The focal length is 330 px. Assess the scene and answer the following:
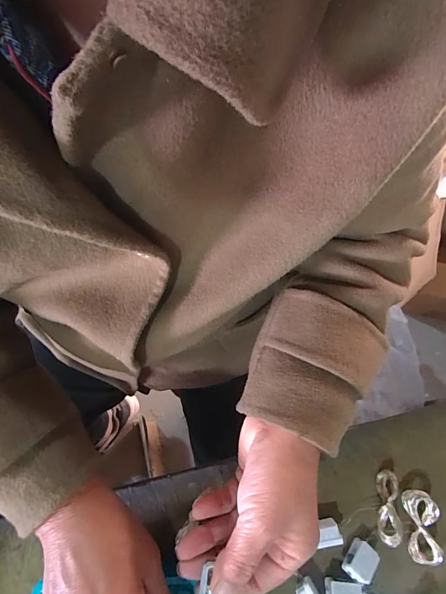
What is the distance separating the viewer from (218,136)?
164 mm

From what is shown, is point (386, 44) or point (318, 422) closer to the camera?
point (386, 44)

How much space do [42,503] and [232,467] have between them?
0.155 m

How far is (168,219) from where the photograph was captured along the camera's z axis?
0.643 feet

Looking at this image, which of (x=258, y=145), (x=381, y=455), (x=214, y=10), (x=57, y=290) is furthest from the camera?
(x=381, y=455)

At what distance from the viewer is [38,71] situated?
130 millimetres

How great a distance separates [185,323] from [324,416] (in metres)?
0.113

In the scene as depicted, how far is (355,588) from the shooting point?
0.261m

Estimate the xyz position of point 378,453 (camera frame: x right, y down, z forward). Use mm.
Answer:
(143, 144, 307)

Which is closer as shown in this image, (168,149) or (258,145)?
(168,149)

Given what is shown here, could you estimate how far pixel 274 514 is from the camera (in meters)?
0.209

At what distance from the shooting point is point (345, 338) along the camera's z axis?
0.242 metres

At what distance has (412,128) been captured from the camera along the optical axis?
0.149 meters

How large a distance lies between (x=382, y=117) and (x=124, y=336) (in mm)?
194

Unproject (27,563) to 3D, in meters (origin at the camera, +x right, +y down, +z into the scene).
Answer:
(-0.170, 0.232, 0.291)

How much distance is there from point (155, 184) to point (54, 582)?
0.843 feet

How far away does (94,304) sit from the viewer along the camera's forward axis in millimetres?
241

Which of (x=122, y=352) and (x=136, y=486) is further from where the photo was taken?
(x=136, y=486)

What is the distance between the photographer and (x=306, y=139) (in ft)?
0.569

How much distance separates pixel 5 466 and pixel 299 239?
0.806 feet

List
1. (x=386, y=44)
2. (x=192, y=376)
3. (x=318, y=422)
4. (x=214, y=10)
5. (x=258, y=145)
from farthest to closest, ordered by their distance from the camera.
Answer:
1. (x=192, y=376)
2. (x=318, y=422)
3. (x=258, y=145)
4. (x=386, y=44)
5. (x=214, y=10)

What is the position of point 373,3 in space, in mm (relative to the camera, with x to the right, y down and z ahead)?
(58, -114, 130)

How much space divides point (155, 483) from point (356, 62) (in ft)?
1.121
